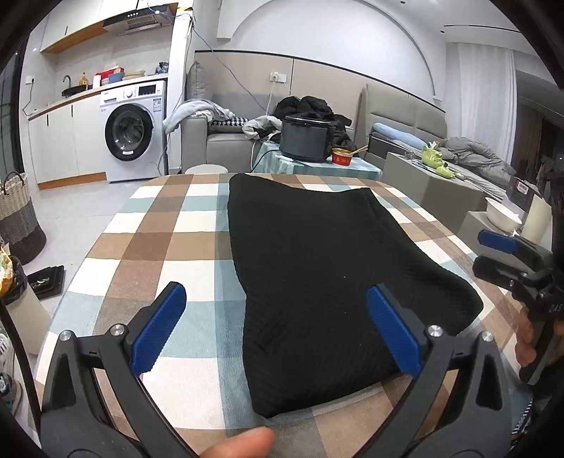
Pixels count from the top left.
Going straight from the checked bench at pixel <158, 239> to pixel <298, 177> covers 432 mm.
Between pixel <342, 56> and the checked bench at pixel <158, 239>, the object deeper in the scene is pixel <342, 56>.
Pixel <115, 196> has a depth from the camera of 1558 mm.
Checking pixel <245, 187> against pixel <284, 133>, the farther from the camera turns out to be pixel <284, 133>.
Along the camera's viewing axis, pixel <298, 177> is 631 mm out.
